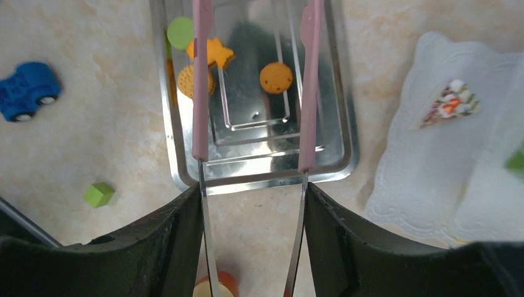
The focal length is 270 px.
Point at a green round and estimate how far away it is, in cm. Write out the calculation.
Position in the image: (180, 32)
Edges: (180, 17), (180, 49)
Size in pixels = 49 − 17 = 32 px
Real size ≈ 4.6 cm
Depth = focal length × real size ÷ size in pixels = 270 × 4.6 ÷ 32 = 38.8 cm
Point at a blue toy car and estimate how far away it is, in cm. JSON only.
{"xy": [27, 90], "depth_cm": 37.2}
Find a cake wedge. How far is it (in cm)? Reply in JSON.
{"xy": [450, 105], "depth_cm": 30.7}
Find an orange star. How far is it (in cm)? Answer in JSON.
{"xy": [218, 54], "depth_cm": 36.6}
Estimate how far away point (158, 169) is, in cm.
39.0
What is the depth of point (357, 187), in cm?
35.8
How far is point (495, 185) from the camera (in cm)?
21.1
